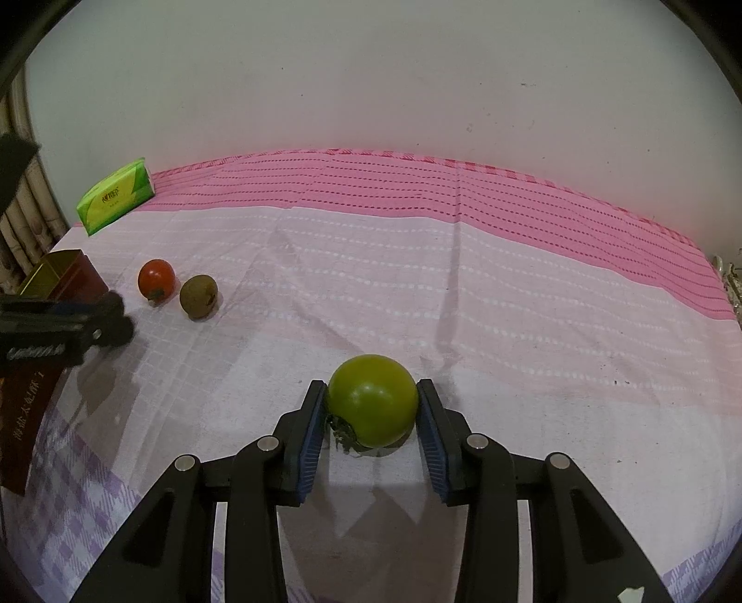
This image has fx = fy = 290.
Q: To put the round brownish-green kiwi-like fruit at 199,291 at the image centre by turning the camera, should the camera turn right or left? Answer in JSON.
A: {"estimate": "left"}
Q: Comparing closeness to the camera, which of these claims is a mistake: the round brownish-green kiwi-like fruit at 199,291 is nearer or the green tomato at 372,392 is nearer? Answer in JSON.
A: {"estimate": "the round brownish-green kiwi-like fruit is nearer"}
Q: Comparing closeness to the camera, which of these claims is accurate: the round brownish-green kiwi-like fruit at 199,291 is nearer or the green tomato at 372,392 is nearer? Answer in JSON.
A: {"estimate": "the green tomato is nearer"}
Q: Would a block dropped immediately to the image-left of the round brownish-green kiwi-like fruit at 199,291 crowd the space between the round brownish-green kiwi-like fruit at 199,291 and the green tomato at 372,392? Answer in JSON.
A: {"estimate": "no"}
